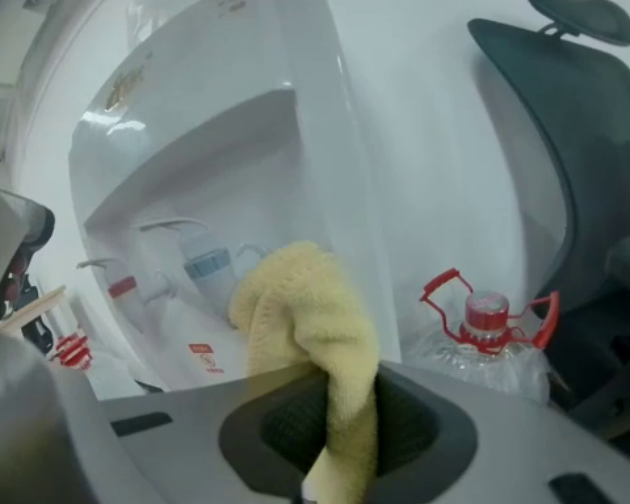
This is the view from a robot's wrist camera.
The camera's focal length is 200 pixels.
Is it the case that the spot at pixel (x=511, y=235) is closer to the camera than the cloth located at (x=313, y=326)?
No
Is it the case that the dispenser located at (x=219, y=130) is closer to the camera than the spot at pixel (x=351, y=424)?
No
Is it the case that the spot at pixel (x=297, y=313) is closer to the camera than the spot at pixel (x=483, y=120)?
Yes
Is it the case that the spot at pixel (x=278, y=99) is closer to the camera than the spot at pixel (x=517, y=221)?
Yes
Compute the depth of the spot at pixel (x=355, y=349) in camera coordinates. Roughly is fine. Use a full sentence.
Looking through the camera, the spot at pixel (x=355, y=349) is about 0.08 meters away.
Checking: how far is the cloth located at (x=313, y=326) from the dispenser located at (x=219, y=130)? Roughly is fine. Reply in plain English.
Straight-line distance, the cloth located at (x=313, y=326) to the dispenser located at (x=219, y=130): 0.12 meters.
